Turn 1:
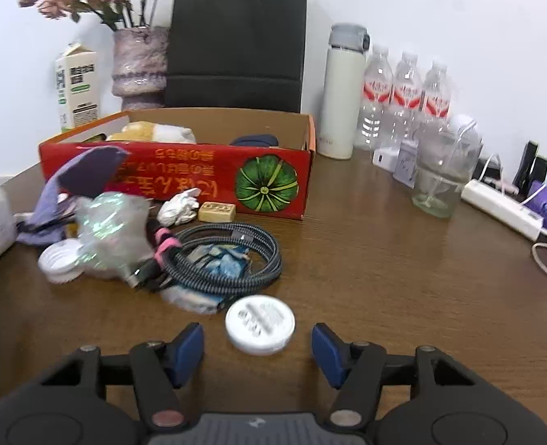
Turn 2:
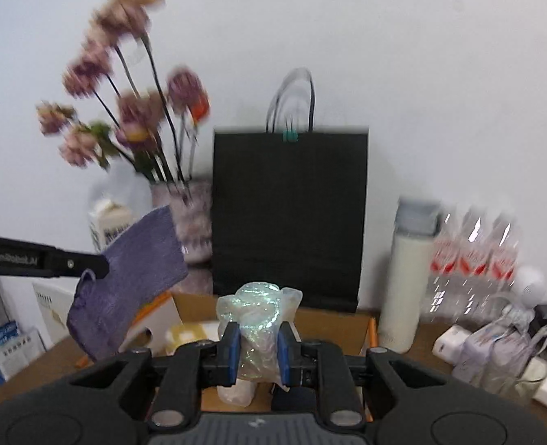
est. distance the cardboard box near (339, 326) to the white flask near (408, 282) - 11.8 centimetres.
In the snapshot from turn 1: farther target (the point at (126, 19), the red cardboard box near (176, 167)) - The point at (126, 19).
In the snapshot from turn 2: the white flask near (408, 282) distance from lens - 38.9 centimetres.
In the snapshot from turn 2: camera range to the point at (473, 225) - 45.4 centimetres.
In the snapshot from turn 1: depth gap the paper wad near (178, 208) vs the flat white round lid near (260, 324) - 9.4 centimetres.
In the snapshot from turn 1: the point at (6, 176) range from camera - 82.0 centimetres.
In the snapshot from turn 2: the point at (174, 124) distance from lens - 45.1 centimetres.
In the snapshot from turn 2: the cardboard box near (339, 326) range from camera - 40.9 centimetres.
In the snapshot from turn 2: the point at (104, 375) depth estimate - 6.7 centimetres.
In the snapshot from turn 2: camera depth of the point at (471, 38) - 38.4 centimetres.
